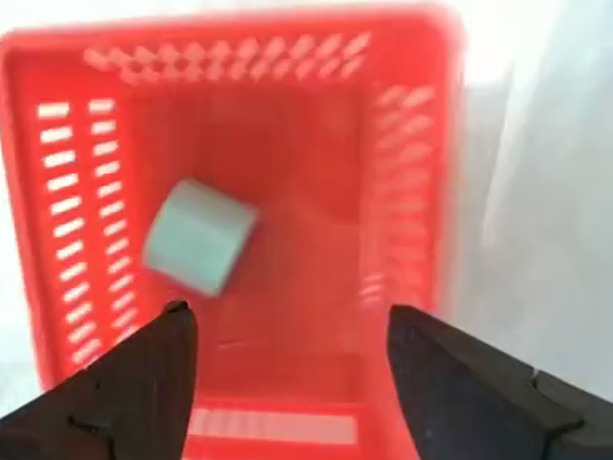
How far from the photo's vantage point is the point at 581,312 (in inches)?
7.59

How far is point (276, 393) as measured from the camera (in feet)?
0.678

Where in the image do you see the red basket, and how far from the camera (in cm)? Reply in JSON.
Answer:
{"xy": [212, 42], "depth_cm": 12.3}

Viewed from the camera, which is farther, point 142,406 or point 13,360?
point 13,360

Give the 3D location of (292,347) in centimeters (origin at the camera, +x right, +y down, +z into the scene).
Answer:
(-0.6, 4.6, 20.1)

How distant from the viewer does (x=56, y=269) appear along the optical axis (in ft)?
0.497

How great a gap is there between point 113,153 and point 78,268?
0.041 m

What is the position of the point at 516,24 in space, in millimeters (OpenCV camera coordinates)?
(65, -64, 169)

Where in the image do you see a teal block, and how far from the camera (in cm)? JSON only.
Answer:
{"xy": [199, 236], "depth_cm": 17.2}

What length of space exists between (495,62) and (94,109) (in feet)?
0.425

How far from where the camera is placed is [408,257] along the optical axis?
0.153m

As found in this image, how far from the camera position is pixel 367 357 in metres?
0.197

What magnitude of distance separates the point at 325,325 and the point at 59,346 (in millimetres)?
95

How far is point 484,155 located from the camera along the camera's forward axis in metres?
0.180

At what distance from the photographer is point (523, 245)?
0.188 m

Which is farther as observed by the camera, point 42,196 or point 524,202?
point 524,202

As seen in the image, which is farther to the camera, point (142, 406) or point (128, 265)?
point (128, 265)

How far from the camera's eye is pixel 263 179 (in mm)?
183

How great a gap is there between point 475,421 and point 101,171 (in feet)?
0.452
